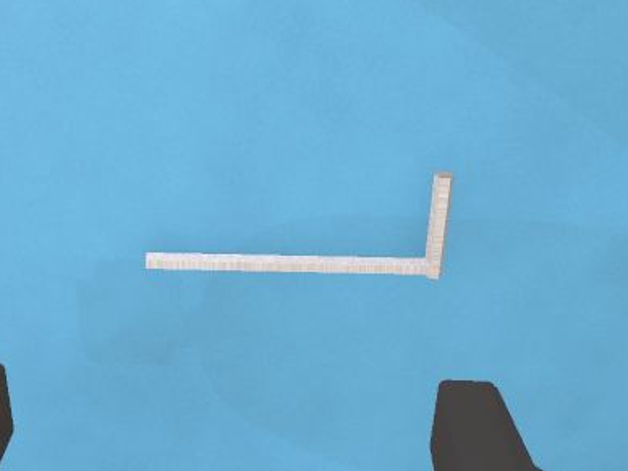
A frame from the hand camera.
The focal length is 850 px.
Tell me the distance from the camera to the hex key at pixel (332, 263). Roughly is fine.
Answer:
19 cm
what is distance of the spot at (303, 274) to the camera
Roughly is fine.
Answer:
20 cm
Depth ordering question: the spot at (313, 441) in front of the spot at (313, 21) relative to the camera? Reply YES or NO.
Answer:
NO
How far does the camera sit from the spot at (256, 439)? Roughly is fine.
Answer:
22 cm
At what distance from the camera does the spot at (384, 216) appear? Roughly is fine.
Answer:
19 cm
Estimate how far from the lens the spot at (263, 148) is. Roughly is fine.
Answer:
18 cm
What's the distance between the spot at (384, 216) and the spot at (256, 439)? Roughly is fine.
Answer:
7 cm
